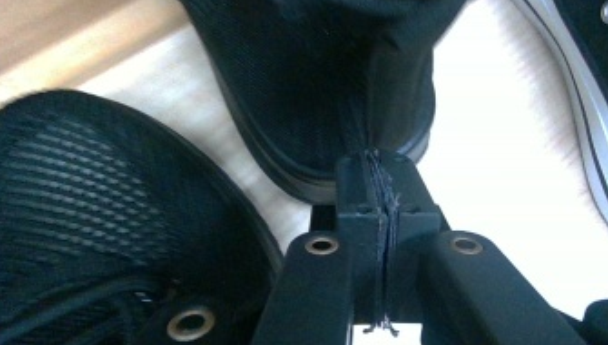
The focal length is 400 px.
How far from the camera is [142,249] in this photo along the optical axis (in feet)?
0.417

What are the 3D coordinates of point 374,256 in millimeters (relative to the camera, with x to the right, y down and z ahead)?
(15, 18, 81)

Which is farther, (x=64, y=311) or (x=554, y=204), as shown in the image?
(x=554, y=204)

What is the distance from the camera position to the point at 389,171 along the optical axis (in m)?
0.095

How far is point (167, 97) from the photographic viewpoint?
0.665 ft

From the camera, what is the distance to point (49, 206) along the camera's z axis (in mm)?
132

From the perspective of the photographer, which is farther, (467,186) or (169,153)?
(467,186)

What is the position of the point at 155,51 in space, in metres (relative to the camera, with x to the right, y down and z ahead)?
(-0.077, -0.063, 0.209)

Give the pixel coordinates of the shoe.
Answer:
(329,69)

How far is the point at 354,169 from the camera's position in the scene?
98 mm

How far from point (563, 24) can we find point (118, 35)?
21.6 centimetres

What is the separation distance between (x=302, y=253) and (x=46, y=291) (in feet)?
0.297

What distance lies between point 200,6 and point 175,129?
5.9 centimetres

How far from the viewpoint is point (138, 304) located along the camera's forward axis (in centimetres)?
11.4

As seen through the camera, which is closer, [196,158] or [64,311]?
[64,311]

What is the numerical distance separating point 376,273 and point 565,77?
0.570 feet

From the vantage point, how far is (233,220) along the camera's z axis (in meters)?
0.148

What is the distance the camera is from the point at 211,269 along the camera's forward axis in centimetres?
12.9
